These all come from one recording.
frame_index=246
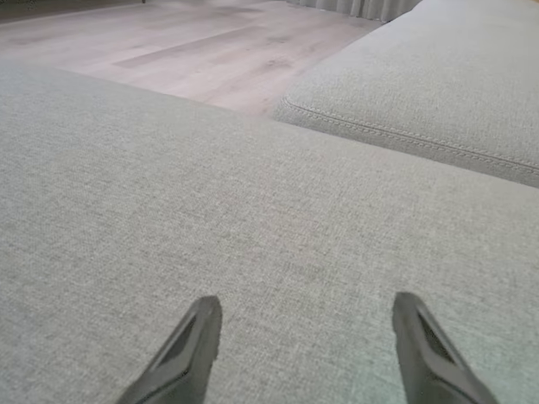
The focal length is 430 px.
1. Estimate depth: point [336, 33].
roughly 274.4 cm
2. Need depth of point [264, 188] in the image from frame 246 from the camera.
roughly 20.2 cm
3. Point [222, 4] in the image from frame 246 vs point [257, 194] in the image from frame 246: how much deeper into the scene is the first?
roughly 302.6 cm
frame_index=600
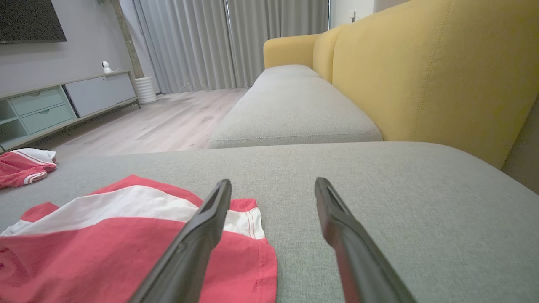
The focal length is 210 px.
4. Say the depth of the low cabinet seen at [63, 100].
roughly 179.8 cm
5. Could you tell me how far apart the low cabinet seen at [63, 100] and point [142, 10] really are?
roughly 231.4 cm
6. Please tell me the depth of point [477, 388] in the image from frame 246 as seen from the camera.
roughly 6.8 cm
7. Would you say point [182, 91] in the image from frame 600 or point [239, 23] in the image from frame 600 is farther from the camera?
point [182, 91] in the image from frame 600
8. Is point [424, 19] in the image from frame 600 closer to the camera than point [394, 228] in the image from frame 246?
no
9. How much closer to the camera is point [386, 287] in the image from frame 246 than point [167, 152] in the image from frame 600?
34.8 cm
